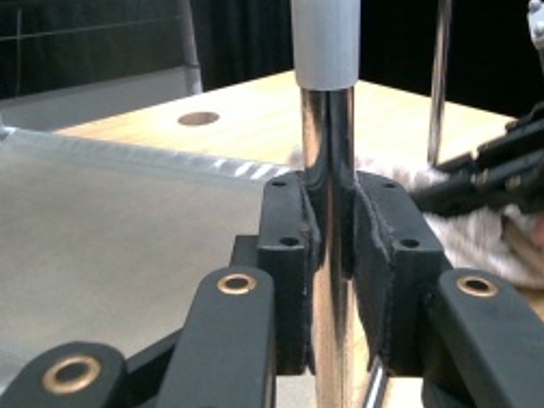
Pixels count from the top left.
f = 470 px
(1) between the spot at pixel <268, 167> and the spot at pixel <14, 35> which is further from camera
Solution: the spot at pixel <14, 35>
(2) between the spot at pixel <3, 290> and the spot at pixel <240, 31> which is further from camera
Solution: the spot at pixel <240, 31>
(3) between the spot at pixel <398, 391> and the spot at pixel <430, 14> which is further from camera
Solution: the spot at pixel <430, 14>
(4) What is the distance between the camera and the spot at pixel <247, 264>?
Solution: 3.4 inches
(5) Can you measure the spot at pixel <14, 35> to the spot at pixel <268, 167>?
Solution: 59.9 inches
